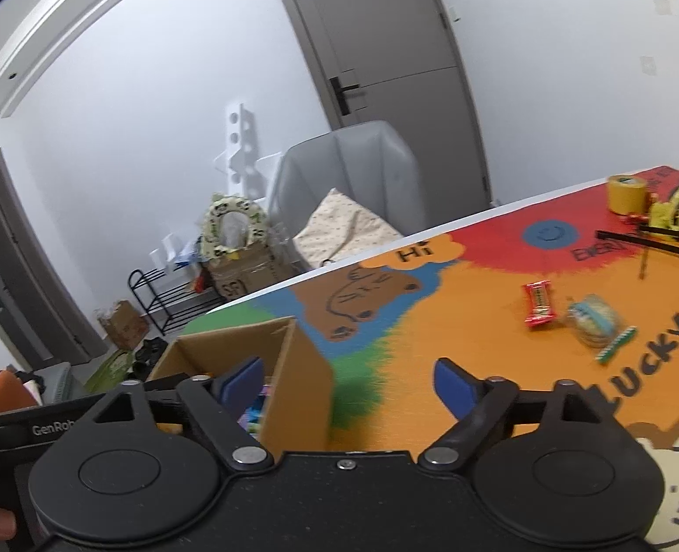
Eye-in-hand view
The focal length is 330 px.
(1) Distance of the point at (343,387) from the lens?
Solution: Depth: 0.323 m.
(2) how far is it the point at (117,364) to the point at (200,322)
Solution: 2.114 m
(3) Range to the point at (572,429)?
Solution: 0.055 m.
